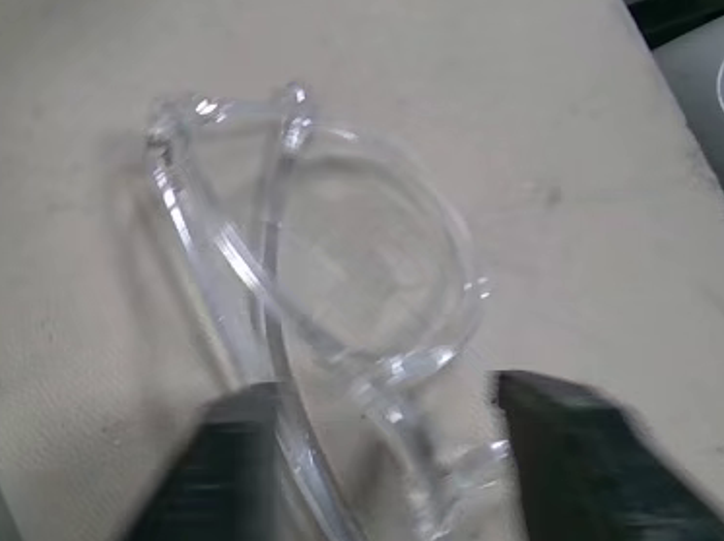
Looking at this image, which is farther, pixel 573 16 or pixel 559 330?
pixel 573 16

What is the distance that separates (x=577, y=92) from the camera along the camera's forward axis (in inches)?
5.73

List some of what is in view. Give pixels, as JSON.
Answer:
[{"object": "glasses", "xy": [352, 268]}]

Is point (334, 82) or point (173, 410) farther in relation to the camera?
point (334, 82)

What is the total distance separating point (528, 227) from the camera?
0.13m

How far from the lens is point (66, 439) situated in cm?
11.0

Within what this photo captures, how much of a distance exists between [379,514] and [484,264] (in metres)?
0.04

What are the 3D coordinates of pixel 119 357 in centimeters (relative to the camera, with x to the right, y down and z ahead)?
(-3.8, 1.4, 11.5)

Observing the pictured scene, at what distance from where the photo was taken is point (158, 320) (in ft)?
0.39

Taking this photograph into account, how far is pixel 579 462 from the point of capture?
0.269 feet

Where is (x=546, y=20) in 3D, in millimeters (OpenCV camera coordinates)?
(34, -47, 150)

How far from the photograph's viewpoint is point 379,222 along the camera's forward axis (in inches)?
5.12

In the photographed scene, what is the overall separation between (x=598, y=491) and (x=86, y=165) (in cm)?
9.4

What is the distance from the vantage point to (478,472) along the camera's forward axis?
0.12 meters

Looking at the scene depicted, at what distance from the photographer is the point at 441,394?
0.395 feet

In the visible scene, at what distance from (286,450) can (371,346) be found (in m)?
0.02

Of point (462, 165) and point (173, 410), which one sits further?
point (462, 165)

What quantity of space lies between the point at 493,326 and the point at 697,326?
3.5 cm
